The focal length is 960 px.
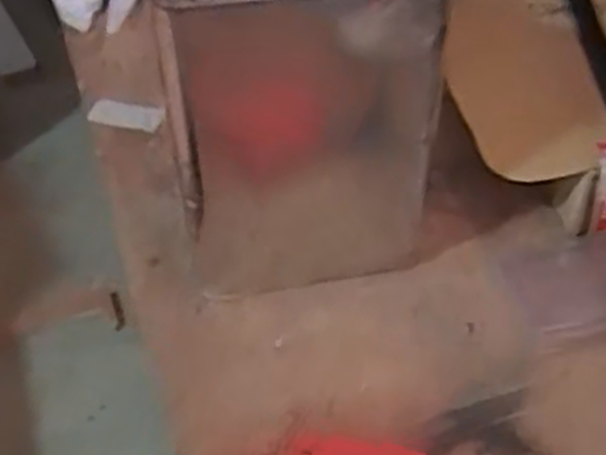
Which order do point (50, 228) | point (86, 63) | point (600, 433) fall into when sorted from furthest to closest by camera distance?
point (50, 228)
point (86, 63)
point (600, 433)

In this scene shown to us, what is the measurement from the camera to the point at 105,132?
78.8 centimetres

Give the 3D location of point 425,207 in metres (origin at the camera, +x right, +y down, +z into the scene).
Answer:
(0.091, -0.015, 0.709)

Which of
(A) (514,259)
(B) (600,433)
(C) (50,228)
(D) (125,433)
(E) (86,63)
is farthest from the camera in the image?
(C) (50,228)

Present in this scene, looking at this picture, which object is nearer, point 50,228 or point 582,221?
point 582,221

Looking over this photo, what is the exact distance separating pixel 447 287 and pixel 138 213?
0.24 meters

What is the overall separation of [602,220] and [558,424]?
16.6 cm

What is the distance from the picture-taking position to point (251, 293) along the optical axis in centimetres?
65.8

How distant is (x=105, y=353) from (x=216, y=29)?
0.97 m

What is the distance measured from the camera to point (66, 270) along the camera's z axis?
1.71 meters

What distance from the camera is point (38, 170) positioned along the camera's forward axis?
5.913ft

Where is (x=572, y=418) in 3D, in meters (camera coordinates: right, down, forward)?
(0.170, 0.121, 0.584)

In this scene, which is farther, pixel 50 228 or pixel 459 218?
pixel 50 228

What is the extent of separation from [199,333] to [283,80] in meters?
0.20

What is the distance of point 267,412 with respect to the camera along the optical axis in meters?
0.60

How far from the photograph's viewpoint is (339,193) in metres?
0.70

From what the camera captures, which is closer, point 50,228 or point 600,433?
point 600,433

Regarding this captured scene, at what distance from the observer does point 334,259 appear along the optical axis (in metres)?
0.66

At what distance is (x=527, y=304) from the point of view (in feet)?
2.10

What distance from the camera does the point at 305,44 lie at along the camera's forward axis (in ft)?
2.30

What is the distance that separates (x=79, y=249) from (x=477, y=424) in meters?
1.22

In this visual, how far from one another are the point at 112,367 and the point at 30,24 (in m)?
0.95

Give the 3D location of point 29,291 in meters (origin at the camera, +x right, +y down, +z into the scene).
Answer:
(-0.462, 0.112, 1.745)
